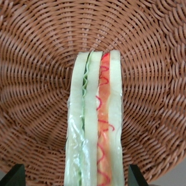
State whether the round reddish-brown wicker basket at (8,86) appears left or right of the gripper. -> Left.
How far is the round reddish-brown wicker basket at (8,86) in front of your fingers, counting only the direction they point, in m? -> ~0.078 m.
